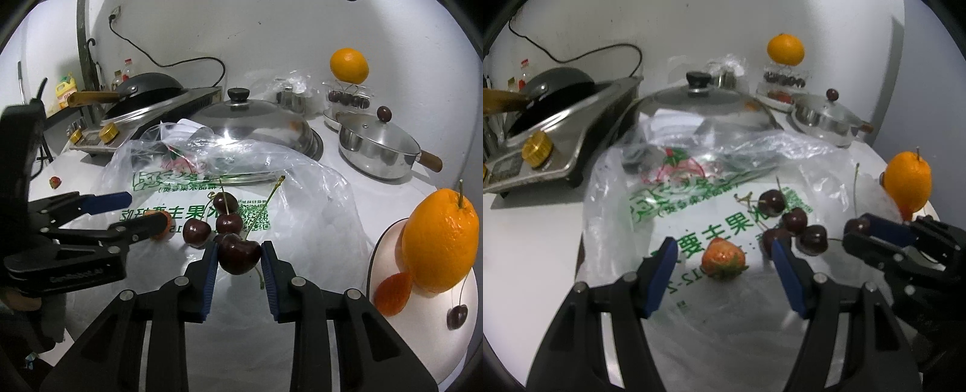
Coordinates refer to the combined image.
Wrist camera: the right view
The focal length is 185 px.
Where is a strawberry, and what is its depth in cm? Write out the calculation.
Location: (723, 258)
Opposite edges: (705, 250), (742, 272)
Apparent size = √((742 − 705)² + (272 − 250)²) = 43 px
Real size ≈ 3.1 cm
Distance from the camera = focal length × real size / apparent size = 185 × 3.1 / 43 = 13.3 cm
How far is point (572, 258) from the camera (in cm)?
13.0
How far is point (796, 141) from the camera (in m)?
0.184
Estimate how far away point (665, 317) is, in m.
0.111
